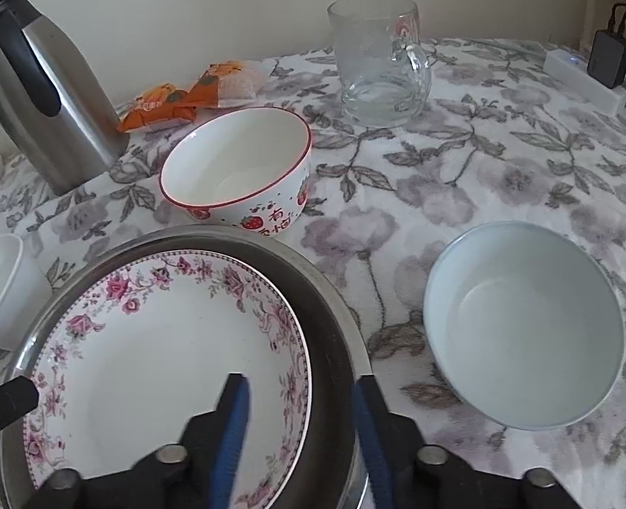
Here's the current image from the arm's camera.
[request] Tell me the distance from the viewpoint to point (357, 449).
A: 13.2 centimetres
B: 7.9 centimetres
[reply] A
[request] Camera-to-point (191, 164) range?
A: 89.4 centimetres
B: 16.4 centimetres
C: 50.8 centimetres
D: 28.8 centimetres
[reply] D
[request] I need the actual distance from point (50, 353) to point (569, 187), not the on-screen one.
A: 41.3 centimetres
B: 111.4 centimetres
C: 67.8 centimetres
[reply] A
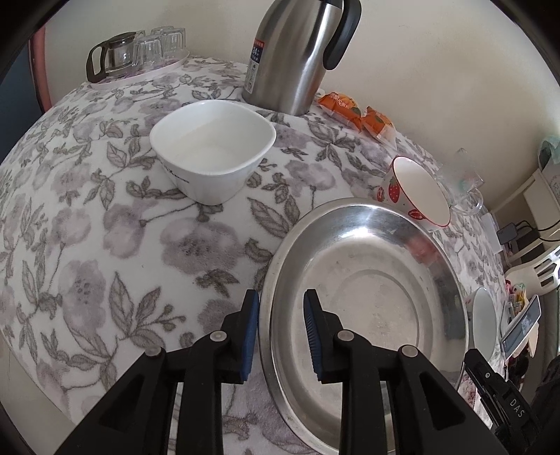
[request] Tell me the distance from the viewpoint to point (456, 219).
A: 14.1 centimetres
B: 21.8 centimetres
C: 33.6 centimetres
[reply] C
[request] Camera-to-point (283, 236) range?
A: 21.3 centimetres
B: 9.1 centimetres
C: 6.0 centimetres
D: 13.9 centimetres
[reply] A
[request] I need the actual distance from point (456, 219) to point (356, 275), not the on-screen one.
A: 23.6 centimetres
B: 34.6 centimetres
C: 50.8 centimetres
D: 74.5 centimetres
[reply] B
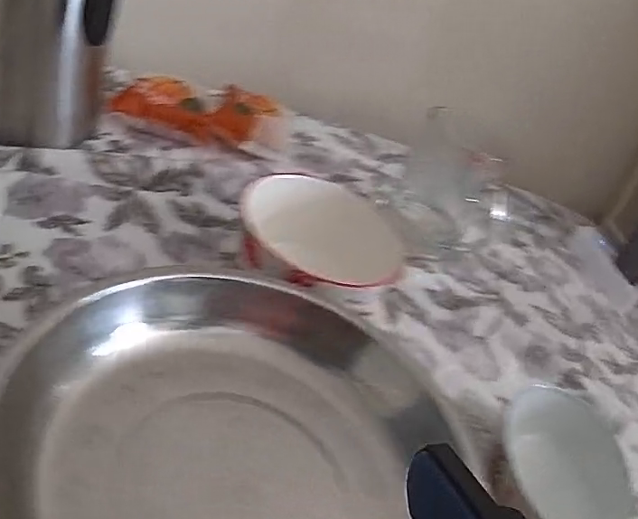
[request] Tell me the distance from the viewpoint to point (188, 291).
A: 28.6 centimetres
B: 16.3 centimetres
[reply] A
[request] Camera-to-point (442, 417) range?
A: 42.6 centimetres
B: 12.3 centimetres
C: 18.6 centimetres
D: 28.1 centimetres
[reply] D
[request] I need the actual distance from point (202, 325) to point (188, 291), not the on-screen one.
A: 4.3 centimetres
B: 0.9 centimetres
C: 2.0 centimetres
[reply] C
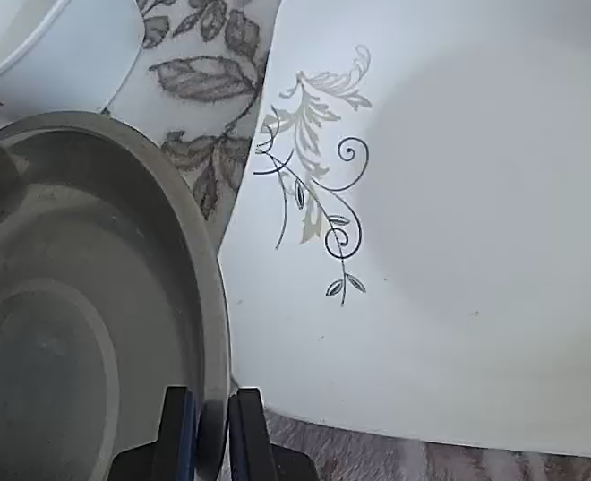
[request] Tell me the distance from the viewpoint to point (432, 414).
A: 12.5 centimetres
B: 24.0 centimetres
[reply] A
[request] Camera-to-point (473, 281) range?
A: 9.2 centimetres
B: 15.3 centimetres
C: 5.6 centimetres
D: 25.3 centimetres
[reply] B
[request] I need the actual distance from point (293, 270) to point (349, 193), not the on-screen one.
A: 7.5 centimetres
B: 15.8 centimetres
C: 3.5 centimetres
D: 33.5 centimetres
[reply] C
